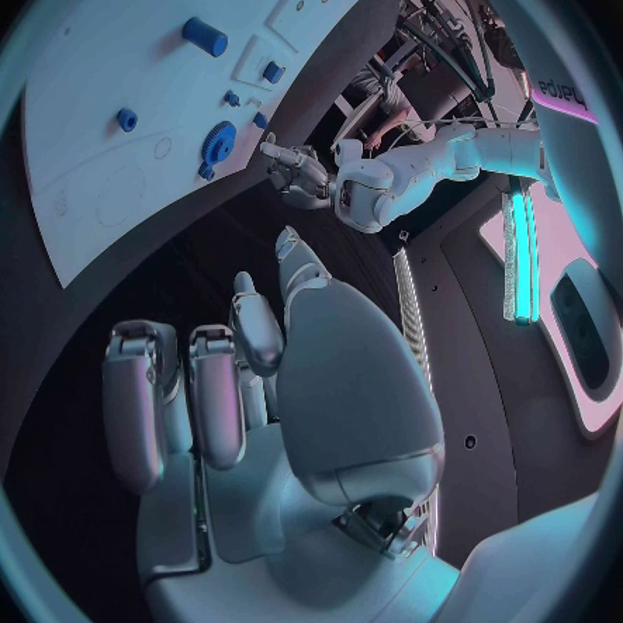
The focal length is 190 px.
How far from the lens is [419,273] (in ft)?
7.059

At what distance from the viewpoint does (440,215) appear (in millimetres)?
2330

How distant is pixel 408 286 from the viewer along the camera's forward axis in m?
2.206

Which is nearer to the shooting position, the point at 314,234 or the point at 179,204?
the point at 179,204

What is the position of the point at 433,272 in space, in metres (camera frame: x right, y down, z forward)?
(1.439, -0.364, 1.959)

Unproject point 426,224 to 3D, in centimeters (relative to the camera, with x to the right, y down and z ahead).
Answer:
(175.7, -104.3, 247.3)

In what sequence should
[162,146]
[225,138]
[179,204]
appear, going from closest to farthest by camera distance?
[162,146]
[225,138]
[179,204]

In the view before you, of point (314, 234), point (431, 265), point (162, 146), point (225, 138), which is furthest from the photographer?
point (431, 265)

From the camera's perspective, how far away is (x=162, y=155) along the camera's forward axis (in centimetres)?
14.0

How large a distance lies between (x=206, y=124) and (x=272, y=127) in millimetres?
225

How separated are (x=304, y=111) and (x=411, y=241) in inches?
109.84

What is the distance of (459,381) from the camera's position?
1.174 m

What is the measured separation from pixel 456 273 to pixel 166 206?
7.511 ft

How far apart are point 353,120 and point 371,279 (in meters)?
1.225

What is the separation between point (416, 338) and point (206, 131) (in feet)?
6.437

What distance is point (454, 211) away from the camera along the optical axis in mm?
2117

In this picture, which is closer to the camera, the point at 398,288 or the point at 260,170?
the point at 260,170

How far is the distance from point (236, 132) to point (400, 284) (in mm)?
2482

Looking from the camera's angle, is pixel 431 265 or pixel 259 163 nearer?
pixel 259 163

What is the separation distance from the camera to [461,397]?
3.605 feet

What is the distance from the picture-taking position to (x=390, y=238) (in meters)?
2.742

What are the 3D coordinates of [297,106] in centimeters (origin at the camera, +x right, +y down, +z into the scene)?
(-2.5, -38.5, 34.4)

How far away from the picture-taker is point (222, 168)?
0.285 metres
